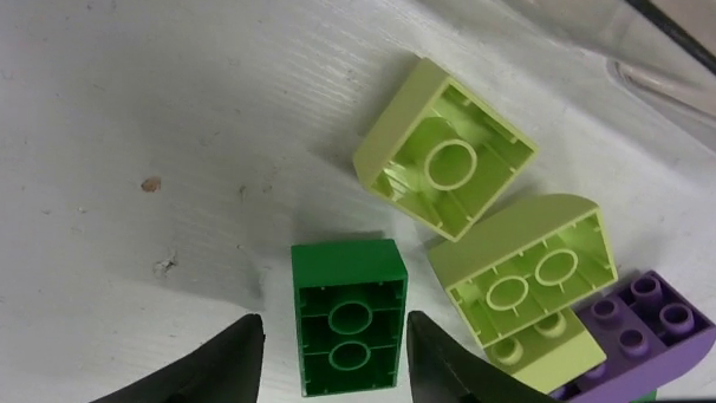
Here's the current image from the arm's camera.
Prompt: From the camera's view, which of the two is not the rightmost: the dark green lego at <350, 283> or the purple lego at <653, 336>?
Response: the dark green lego

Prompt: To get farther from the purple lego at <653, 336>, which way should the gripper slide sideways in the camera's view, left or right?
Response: left

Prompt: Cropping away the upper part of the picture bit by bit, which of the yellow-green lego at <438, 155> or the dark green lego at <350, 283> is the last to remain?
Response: the dark green lego

